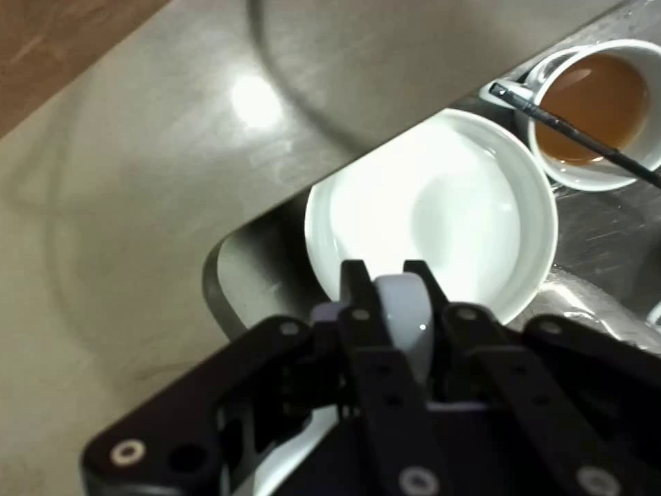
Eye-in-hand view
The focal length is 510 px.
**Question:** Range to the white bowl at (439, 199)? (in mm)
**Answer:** Approximately 331mm.

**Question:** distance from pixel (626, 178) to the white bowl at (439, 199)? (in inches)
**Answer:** Approximately 4.4in.

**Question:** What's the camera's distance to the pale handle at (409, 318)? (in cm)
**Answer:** Approximately 13.6cm.

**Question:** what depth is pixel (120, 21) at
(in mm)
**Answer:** Approximately 1060mm.

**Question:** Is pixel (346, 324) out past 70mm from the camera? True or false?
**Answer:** True.

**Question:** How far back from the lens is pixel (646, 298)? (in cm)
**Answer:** Approximately 42.3cm.

